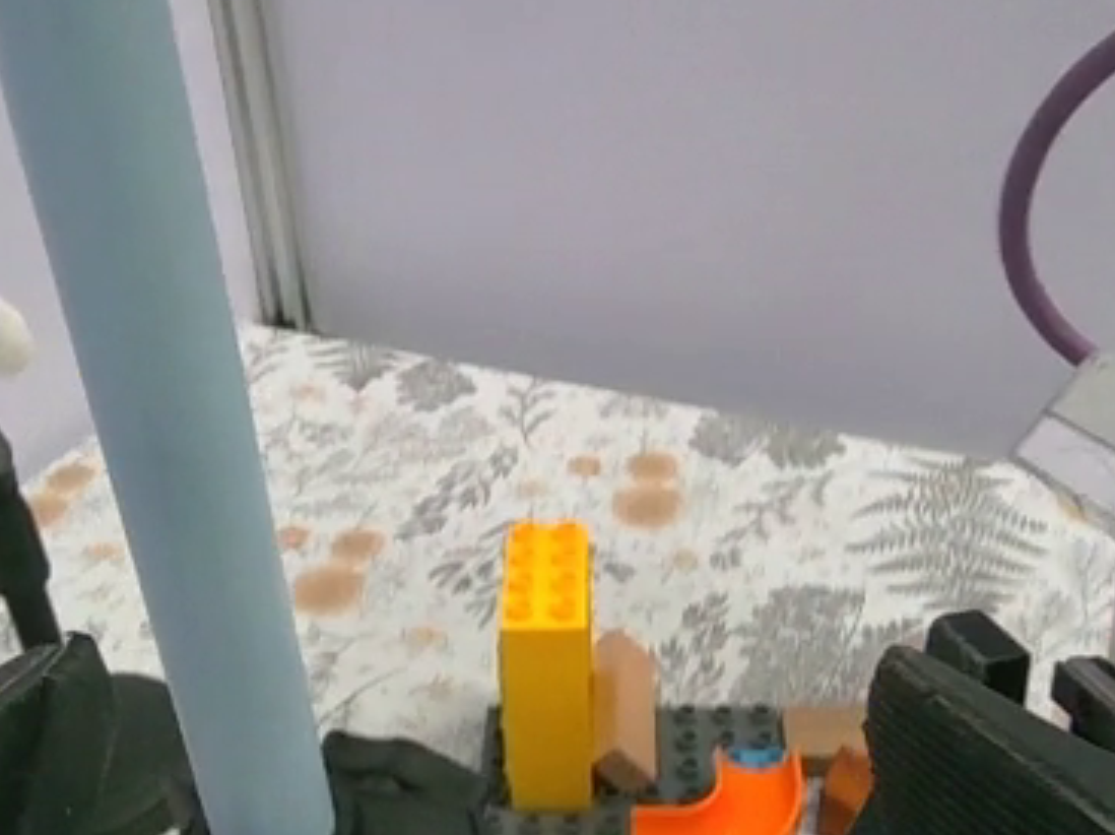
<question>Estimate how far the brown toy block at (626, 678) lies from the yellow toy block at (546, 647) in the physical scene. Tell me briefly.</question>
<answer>I get 7.9 cm.</answer>
